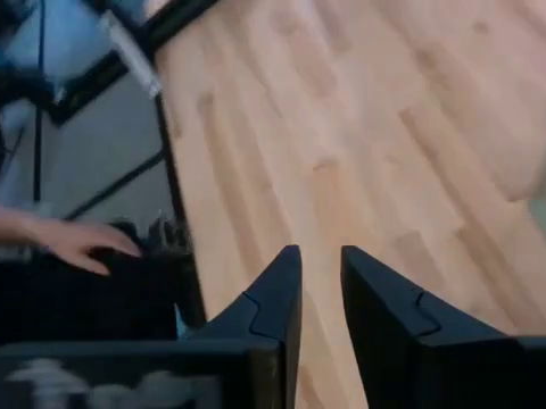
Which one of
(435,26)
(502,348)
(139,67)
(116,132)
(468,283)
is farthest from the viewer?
(116,132)

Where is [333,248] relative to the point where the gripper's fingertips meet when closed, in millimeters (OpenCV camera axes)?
(53, 31, 307)

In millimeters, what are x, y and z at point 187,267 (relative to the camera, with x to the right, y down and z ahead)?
(-116, 85, 509)

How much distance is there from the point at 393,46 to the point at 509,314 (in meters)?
0.338

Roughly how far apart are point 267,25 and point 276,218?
33.2 centimetres

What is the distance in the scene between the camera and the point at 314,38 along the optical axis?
0.533 meters

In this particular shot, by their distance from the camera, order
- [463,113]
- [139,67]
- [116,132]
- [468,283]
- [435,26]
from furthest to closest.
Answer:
[116,132], [139,67], [435,26], [463,113], [468,283]

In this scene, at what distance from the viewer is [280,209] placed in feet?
1.539

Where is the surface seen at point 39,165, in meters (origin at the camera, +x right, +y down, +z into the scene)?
(-1.674, -0.282, 2.729)

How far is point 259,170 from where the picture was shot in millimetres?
506

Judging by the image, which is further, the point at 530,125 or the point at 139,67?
the point at 139,67

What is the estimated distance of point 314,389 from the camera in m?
0.378

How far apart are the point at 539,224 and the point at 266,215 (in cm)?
29.4

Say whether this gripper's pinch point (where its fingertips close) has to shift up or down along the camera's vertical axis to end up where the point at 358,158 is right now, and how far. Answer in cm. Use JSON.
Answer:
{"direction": "up", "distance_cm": 7.3}

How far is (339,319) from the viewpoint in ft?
1.271

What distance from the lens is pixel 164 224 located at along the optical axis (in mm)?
494

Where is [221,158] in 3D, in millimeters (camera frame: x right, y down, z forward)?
(-75, -68, 551)

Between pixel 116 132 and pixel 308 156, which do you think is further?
pixel 116 132

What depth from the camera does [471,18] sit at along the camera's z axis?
418 millimetres

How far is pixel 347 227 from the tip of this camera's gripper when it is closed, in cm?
31.5

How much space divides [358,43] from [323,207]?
0.761 feet

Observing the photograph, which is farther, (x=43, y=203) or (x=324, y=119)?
(x=43, y=203)

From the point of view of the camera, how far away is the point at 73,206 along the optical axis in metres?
2.327

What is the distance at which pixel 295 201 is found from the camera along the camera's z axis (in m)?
0.462

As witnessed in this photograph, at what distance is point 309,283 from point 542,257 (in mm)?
226

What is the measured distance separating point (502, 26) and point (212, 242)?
0.436 meters

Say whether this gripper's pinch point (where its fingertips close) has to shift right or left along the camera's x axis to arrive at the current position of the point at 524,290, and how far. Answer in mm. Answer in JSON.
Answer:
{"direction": "right", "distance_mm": 205}
